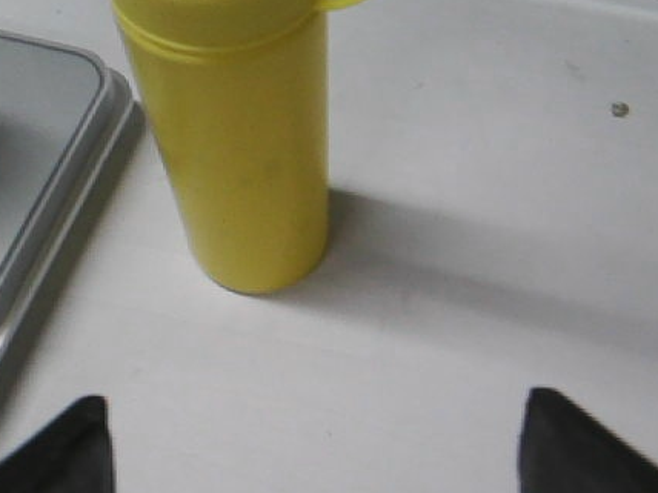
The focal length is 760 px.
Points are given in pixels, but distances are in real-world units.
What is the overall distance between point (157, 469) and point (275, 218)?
0.107 m

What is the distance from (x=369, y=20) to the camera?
1.359ft

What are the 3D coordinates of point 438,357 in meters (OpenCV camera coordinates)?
(0.045, 0.046, 0.314)

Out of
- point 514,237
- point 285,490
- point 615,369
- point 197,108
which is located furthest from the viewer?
point 514,237

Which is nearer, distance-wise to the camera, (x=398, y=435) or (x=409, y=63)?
(x=398, y=435)

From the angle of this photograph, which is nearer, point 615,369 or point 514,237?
point 615,369

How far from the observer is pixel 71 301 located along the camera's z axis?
0.324 metres

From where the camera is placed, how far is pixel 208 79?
209 millimetres

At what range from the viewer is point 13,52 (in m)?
0.348

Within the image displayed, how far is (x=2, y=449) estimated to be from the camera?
29.2 centimetres

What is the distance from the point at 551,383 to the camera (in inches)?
12.17

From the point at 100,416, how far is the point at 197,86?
0.125 meters

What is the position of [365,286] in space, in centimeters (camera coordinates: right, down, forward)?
(1.6, 1.7, 33.1)

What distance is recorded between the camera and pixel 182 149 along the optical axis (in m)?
0.240

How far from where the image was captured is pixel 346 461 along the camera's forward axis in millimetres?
292

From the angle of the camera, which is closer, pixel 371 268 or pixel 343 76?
pixel 371 268

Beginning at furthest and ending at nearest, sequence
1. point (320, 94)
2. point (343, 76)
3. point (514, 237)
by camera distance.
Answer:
point (343, 76), point (514, 237), point (320, 94)

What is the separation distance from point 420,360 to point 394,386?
0.016 meters

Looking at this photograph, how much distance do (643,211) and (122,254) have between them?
0.780 feet

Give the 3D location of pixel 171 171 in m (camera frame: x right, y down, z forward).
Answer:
(-0.055, -0.026, 0.262)

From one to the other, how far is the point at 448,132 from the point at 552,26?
0.095m

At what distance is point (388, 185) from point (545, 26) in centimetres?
13.7

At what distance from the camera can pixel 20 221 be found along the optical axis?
0.993ft
